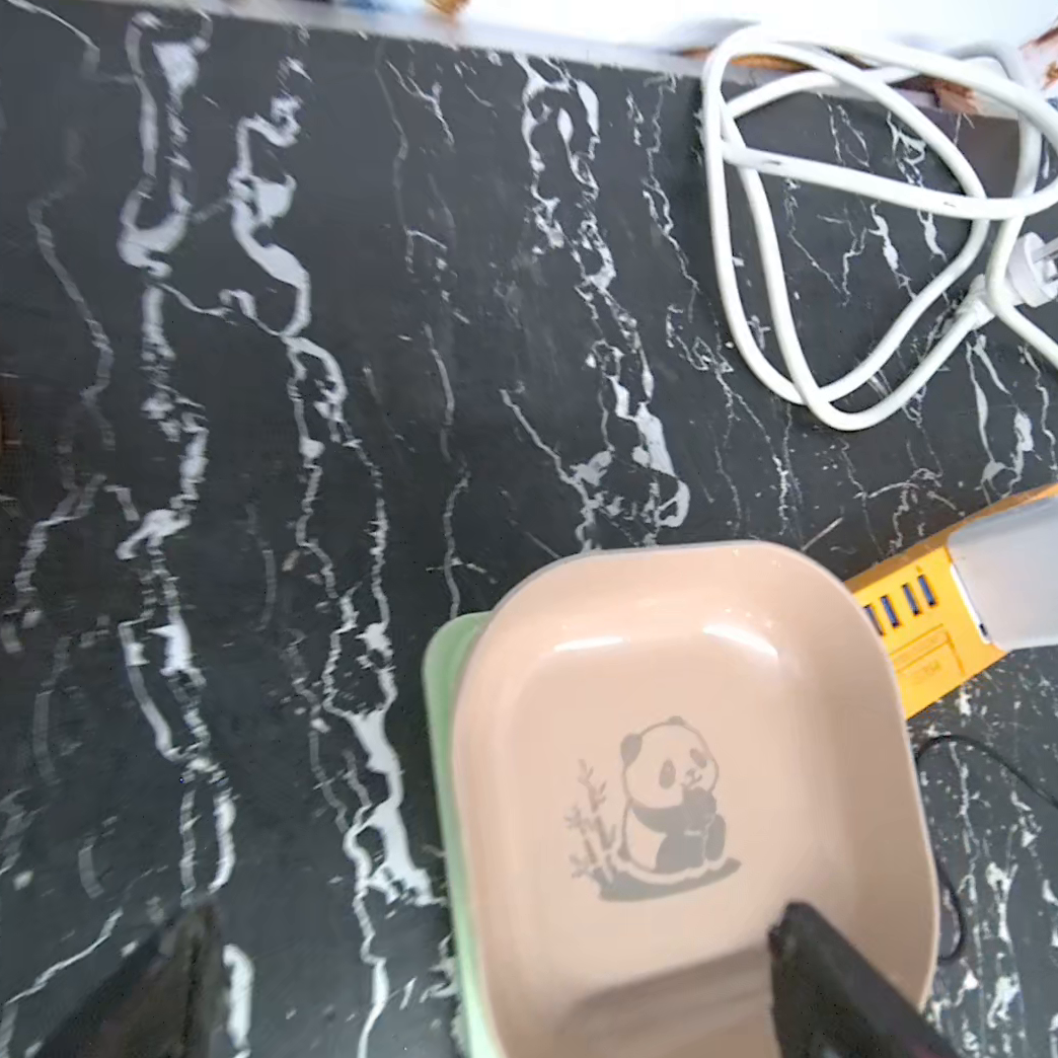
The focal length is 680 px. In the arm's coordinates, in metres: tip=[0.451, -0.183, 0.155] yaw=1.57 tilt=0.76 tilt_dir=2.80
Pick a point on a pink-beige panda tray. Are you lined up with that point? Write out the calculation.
Pink-beige panda tray: pixel (686, 807)
Where the gripper would land if lowered straight down: (371, 821)
Offset right in the image: about 0.097 m
Offset up in the image: about 0.005 m
Image right, in the arm's axes = (cos(yaw), sin(yaw)) = (cos(1.57), sin(1.57)) = (0.001, 1.000)
Image up, in the arm's axes = (-sin(yaw), cos(yaw)) = (-1.000, 0.001)
Move = offset right * image right + offset up * image up = 0.097 * (0.001, 1.000) + 0.005 * (-1.000, 0.001) = (-0.005, 0.097) m
Goal = tip + move = (0.451, -0.183) + (-0.005, 0.097) = (0.446, -0.086) m
Length of the move = sqrt((-0.005)^2 + 0.097^2) = 0.097 m
Lined up (within 0.02 m)? 0.097 >= 0.02, so no
